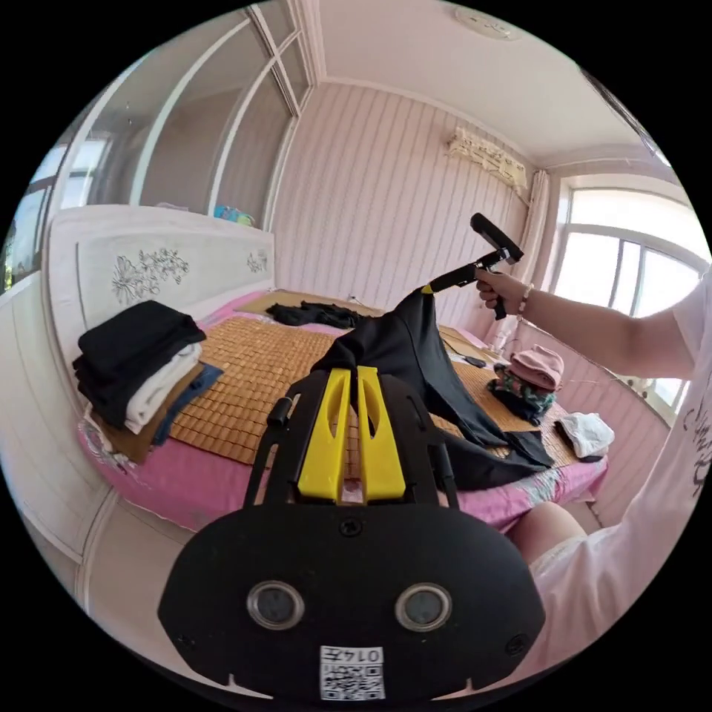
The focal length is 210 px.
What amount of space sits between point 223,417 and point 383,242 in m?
2.262

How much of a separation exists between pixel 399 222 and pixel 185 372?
236.7 cm

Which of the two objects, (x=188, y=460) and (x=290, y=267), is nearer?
(x=188, y=460)

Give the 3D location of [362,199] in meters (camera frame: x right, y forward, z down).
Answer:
(0.022, 1.844, -1.753)

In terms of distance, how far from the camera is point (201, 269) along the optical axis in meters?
0.934

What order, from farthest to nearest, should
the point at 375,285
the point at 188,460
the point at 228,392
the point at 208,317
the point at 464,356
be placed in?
1. the point at 375,285
2. the point at 464,356
3. the point at 208,317
4. the point at 228,392
5. the point at 188,460

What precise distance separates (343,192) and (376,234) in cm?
60.6

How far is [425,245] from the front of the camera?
6.900ft

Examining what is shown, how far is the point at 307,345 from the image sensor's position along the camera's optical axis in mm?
1088

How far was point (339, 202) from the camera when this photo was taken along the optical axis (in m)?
1.846

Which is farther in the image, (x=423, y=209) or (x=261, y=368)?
(x=423, y=209)

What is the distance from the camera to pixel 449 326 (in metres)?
2.510

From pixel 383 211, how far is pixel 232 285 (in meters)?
1.727

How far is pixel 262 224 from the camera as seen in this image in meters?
1.788

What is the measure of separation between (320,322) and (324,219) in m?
1.345

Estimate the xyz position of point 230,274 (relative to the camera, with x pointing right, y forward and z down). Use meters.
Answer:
(-0.946, 1.265, -0.645)

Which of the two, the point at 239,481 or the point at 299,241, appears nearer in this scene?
the point at 239,481

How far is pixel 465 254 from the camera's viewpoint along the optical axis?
213.8 centimetres

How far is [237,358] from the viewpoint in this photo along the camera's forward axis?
0.814 meters

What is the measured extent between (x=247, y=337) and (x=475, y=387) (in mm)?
1308

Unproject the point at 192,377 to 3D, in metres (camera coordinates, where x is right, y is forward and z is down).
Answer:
(-0.507, 0.509, 0.043)

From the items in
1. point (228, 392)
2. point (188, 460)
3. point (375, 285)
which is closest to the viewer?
point (188, 460)

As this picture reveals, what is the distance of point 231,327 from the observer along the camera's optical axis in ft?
3.485
